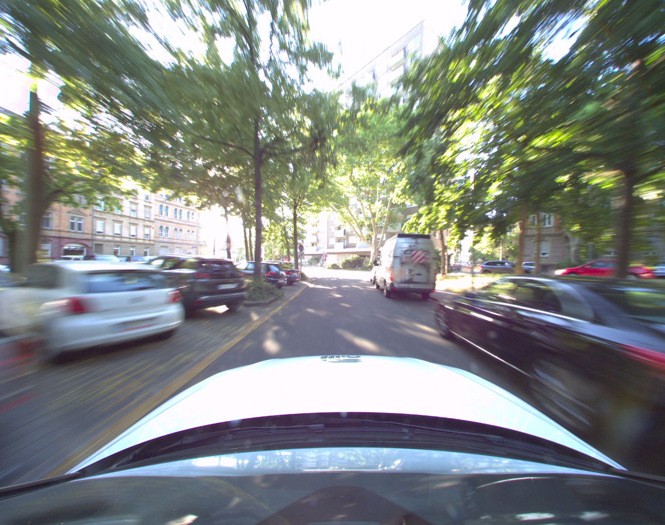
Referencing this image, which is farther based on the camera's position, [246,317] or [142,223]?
[142,223]

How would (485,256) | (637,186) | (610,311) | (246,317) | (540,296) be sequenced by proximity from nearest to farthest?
(610,311) < (540,296) < (246,317) < (637,186) < (485,256)

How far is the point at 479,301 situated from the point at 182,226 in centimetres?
6286

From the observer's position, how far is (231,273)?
266 inches

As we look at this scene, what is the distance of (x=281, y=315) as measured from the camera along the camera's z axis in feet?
23.5

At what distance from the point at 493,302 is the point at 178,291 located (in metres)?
5.43

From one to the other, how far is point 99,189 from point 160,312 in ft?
9.28

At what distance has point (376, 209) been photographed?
36.9 meters

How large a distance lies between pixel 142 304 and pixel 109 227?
4894 centimetres

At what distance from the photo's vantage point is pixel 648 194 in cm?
755

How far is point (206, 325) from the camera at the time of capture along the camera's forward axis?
5.87 metres

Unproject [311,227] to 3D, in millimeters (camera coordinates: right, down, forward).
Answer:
(-7836, -10024, 74566)

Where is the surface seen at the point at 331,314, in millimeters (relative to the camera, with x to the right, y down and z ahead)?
(-168, 1553, 7350)

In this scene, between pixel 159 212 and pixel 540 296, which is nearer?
pixel 540 296

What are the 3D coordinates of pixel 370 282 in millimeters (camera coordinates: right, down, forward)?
(2563, 1645, 19436)

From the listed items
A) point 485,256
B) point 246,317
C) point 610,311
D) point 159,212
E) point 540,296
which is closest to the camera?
point 610,311

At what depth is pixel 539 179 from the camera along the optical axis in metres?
5.20

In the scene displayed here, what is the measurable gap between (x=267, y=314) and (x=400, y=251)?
585 centimetres

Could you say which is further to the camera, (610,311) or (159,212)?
(159,212)

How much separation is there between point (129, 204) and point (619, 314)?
56.8m

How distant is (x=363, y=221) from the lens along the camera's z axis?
141 ft

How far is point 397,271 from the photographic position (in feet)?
33.5

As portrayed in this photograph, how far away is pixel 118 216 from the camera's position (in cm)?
4110
